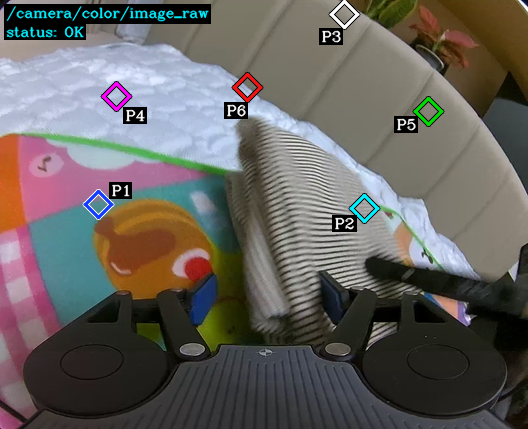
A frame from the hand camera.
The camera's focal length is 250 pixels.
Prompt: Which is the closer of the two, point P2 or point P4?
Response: Point P2.

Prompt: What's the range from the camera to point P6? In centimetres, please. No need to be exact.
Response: 52 centimeters.

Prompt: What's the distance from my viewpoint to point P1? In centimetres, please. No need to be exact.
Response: 14 centimeters.

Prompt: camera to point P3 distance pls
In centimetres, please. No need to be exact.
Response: 38 centimeters.

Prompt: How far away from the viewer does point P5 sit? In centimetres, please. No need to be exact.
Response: 43 centimeters.

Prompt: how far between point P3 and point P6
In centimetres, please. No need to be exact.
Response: 29 centimeters.

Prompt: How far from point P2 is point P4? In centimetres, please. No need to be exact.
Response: 32 centimeters.

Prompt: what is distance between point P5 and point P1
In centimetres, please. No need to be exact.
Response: 61 centimeters.

